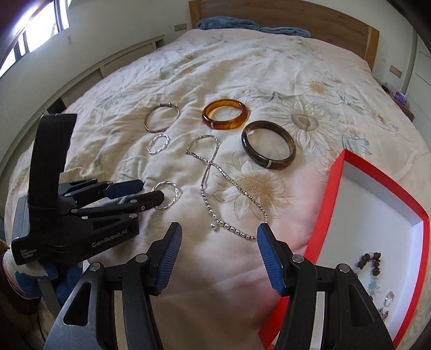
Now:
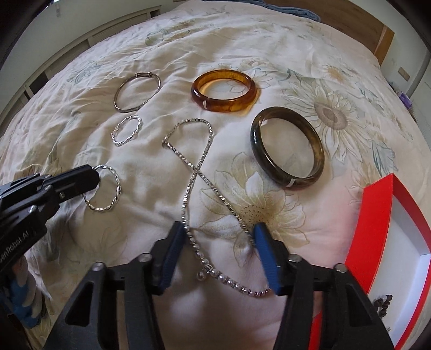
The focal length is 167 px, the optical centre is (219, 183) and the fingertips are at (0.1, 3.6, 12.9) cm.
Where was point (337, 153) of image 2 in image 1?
[308, 147]
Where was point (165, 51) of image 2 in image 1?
[179, 86]
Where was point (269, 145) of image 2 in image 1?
[254, 144]
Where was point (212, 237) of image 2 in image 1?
[220, 201]
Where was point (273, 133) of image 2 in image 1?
[258, 137]
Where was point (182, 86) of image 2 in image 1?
[195, 113]
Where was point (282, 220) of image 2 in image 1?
[269, 187]
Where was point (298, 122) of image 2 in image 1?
[276, 129]
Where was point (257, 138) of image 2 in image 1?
[245, 141]
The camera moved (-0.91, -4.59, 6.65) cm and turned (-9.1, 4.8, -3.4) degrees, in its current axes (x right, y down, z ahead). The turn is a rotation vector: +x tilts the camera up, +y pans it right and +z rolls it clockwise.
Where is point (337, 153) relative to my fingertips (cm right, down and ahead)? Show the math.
Same point in image 1: (308, 147)
Lens distortion: too large to triangulate
Depth by eye ≈ 13.3 cm
Right of the camera ≈ 11.8 cm
Down from the camera ≈ -3.0 cm
Offset = (right, down, depth) − fingertips = (11.8, -3.0, 13.3) − (0.1, 3.6, 12.9) = (11.7, -6.6, 0.4) cm
Between the fingers? no
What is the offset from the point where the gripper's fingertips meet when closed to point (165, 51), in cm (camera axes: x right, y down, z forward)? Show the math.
Same point in image 1: (179, 86)
Lens distortion: too large to triangulate
Depth by eye ≈ 18.6 cm
Right of the camera ≈ -8.3 cm
Down from the camera ≈ -20.5 cm
Offset = (right, down, depth) − fingertips = (-8.3, -20.5, 18.6) − (0.1, 3.6, 12.9) = (-8.4, -24.1, 5.7) cm
Between the fingers? no
